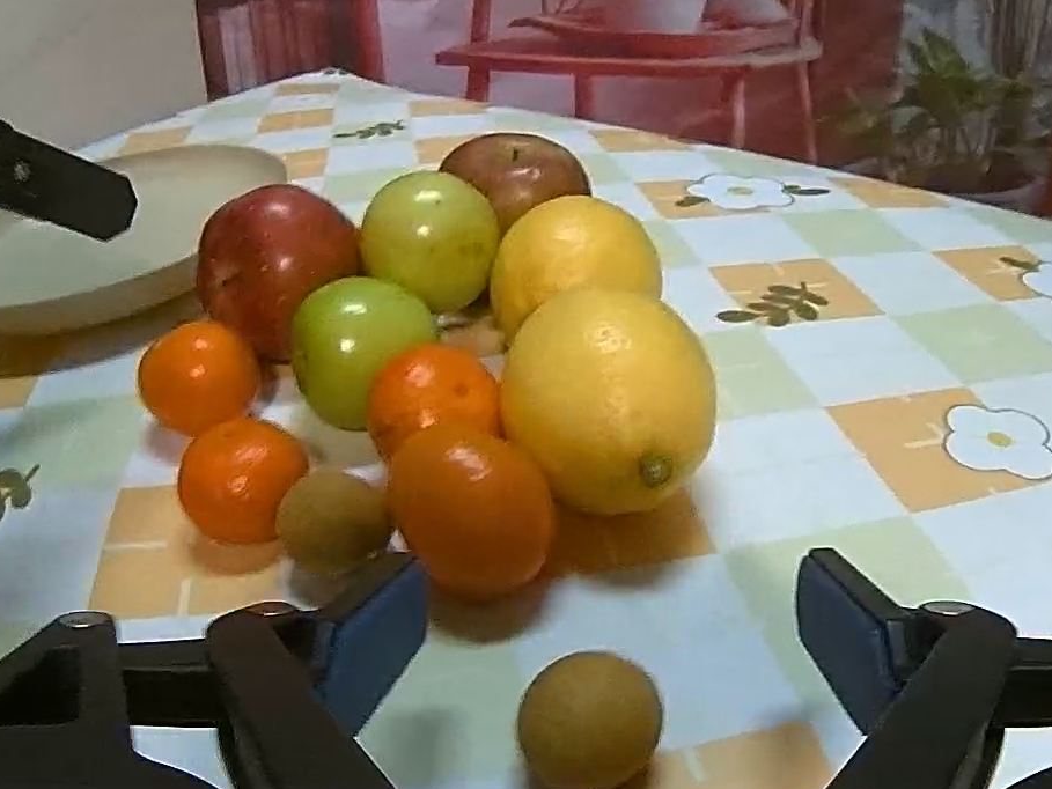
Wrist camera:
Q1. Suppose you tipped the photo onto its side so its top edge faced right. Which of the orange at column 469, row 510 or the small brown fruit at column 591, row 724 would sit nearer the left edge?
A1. The small brown fruit.

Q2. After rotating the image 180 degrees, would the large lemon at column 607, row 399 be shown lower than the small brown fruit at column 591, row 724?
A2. Yes.

